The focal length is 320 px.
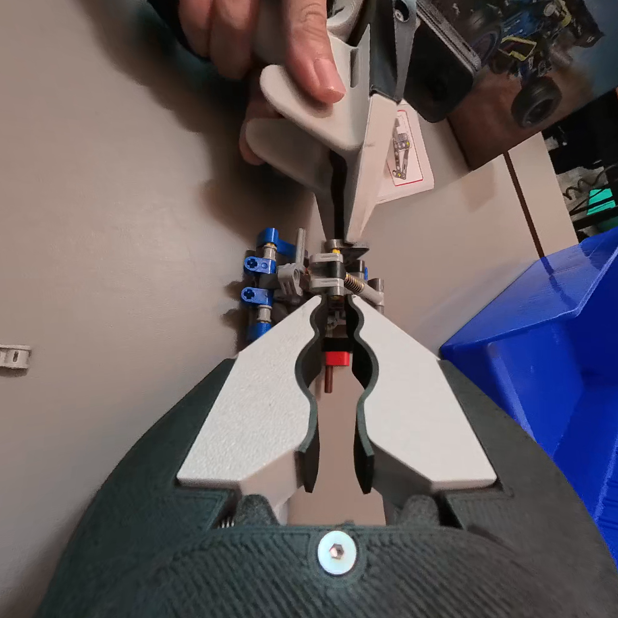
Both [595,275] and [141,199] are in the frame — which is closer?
[141,199]

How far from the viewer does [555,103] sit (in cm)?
27.3

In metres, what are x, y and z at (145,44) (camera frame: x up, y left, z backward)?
(0.135, 0.082, -0.183)

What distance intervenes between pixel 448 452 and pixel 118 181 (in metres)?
0.17

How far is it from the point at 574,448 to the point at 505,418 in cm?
37.1

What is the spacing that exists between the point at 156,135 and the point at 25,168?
2.26 inches

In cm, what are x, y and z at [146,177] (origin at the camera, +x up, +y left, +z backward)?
(6.2, 7.7, -16.9)

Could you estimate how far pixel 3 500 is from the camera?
0.12 meters

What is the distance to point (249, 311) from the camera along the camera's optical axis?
177 millimetres

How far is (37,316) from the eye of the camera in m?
0.14

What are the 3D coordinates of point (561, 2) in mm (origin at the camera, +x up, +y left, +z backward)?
(234, -196, -247)

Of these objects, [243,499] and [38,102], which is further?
[38,102]

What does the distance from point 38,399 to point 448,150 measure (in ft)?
1.23

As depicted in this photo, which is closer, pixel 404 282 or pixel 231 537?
pixel 231 537

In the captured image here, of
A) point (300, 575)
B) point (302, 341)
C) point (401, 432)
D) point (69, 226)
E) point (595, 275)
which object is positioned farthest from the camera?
point (595, 275)

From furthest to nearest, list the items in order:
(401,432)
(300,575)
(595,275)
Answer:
(595,275), (401,432), (300,575)

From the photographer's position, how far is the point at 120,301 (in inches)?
5.95

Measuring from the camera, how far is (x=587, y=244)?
1.087 feet

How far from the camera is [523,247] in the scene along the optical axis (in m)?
0.39

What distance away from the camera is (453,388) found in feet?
0.26

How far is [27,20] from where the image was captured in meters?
0.16

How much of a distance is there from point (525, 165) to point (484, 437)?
1.674 ft

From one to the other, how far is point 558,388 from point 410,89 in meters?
0.36
